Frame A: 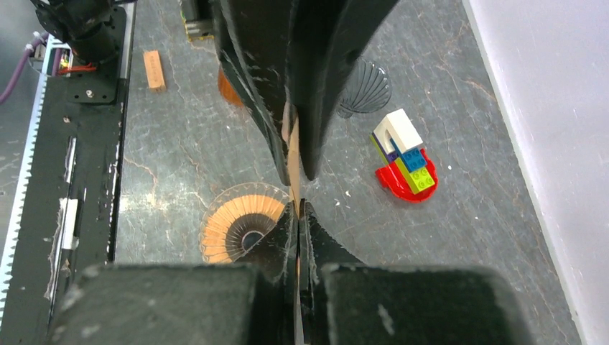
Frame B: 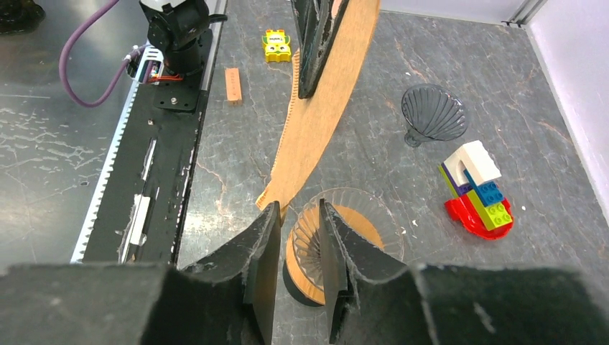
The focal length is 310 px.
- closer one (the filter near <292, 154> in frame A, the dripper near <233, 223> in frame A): filter
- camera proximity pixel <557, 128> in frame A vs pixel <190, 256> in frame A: pixel <190, 256> in frame A
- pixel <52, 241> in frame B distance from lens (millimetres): 415
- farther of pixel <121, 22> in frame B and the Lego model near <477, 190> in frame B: pixel <121, 22> in frame B
